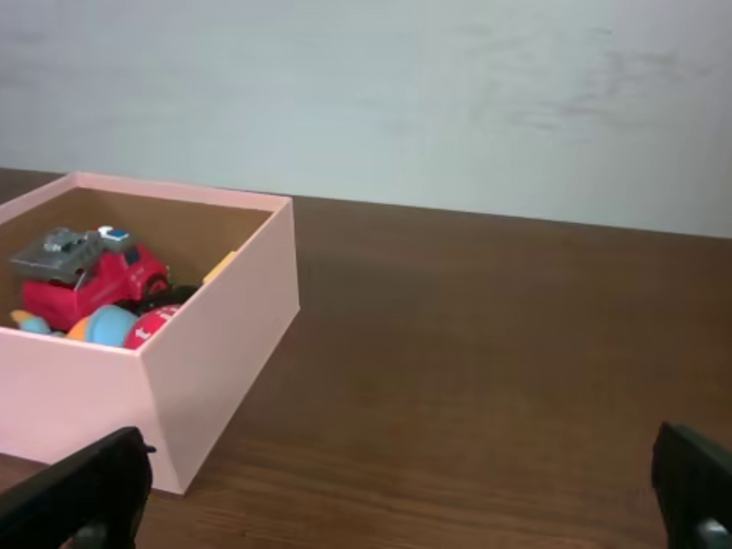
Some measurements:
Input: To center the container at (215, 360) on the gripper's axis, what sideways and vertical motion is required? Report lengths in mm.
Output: Move the gripper 102 millimeters to the left and 96 millimeters down.
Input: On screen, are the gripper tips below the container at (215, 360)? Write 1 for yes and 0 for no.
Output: 1.
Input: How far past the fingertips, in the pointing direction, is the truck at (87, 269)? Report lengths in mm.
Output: The truck at (87, 269): 239 millimeters.
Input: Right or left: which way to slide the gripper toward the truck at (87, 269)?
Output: Looks like left.
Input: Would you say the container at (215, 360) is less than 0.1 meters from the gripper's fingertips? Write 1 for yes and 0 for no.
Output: 0
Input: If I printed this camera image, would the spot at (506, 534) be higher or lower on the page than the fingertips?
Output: The spot at (506, 534) is lower in the camera image.
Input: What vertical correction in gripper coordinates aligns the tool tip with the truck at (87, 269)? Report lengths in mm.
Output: In gripper coordinates, the vertical correction needed to align with the truck at (87, 269) is 69 millimeters down.
